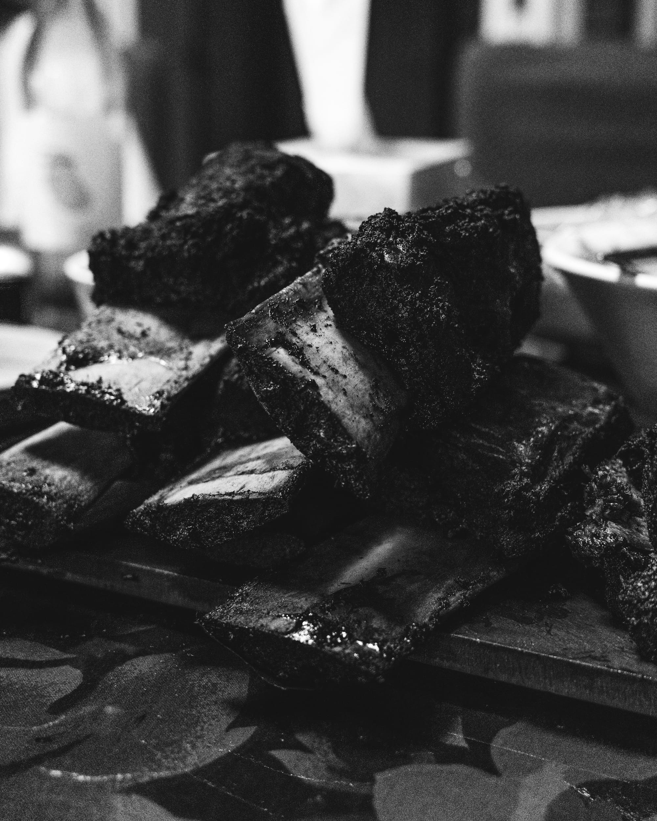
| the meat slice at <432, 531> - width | 57mm |
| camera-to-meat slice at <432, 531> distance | 497mm |
